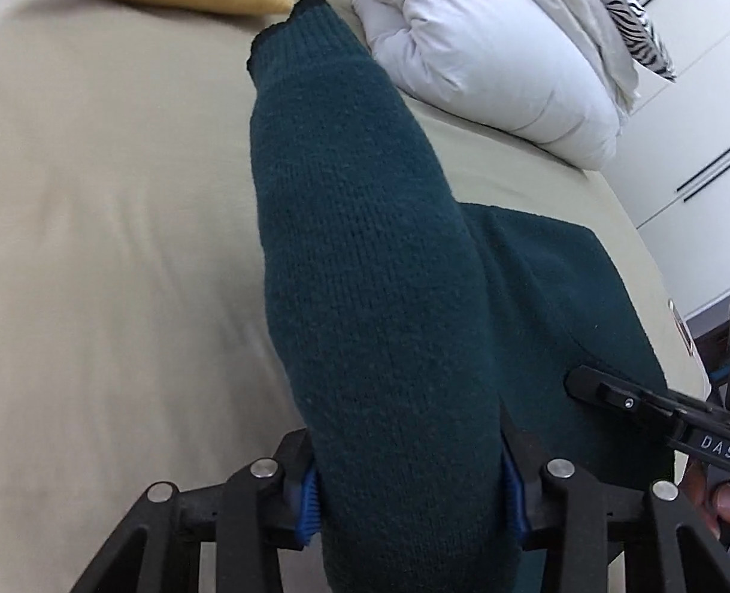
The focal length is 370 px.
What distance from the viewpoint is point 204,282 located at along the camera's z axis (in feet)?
0.669

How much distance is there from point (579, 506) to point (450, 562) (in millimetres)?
32

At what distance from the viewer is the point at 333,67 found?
8.9 centimetres

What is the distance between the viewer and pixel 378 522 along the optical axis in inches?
2.76

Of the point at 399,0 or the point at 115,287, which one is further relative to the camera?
the point at 399,0

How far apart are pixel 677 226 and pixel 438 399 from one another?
71.39 inches

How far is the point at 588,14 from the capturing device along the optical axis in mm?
386

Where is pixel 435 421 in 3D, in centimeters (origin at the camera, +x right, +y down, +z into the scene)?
(1.4, 2.6, 7.3)

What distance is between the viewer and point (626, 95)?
572 millimetres

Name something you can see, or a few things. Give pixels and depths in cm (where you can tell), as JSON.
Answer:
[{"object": "white duvet", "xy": [486, 48], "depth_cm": 39.0}, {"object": "dark cuff", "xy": [288, 23]}, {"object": "beige bed sheet", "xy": [79, 222]}, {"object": "dark teal knit sweater", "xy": [366, 271], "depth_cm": 7.9}]

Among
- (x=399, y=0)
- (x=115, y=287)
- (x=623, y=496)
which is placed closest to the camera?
(x=623, y=496)

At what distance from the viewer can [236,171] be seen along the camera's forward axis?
10.14 inches

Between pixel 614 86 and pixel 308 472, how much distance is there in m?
0.841

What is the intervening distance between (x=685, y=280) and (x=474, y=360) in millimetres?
1805

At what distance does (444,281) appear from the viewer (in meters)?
0.080

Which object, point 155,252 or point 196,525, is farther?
point 155,252

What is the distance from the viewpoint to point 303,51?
91 mm

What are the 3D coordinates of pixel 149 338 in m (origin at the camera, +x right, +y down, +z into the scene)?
(-0.116, 0.022, 0.172)
